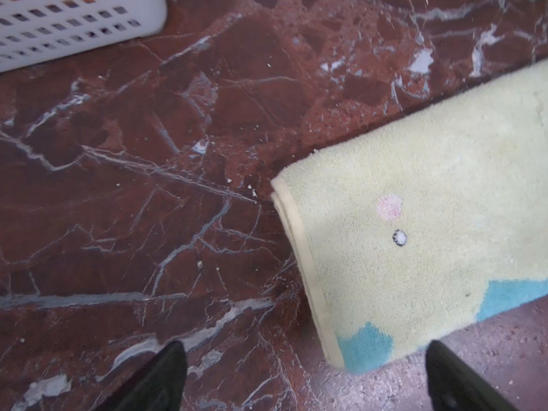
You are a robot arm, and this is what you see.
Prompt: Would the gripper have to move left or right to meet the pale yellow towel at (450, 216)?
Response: The pale yellow towel at (450, 216)? right.

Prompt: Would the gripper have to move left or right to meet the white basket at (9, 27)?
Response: The white basket at (9, 27)? left.

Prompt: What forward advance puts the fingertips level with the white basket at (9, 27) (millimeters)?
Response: Roughly 121mm.

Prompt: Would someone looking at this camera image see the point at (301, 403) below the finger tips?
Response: Yes.

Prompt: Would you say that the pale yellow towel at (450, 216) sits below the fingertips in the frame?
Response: No.

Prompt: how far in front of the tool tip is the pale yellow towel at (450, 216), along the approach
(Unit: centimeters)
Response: The pale yellow towel at (450, 216) is 7.9cm ahead.

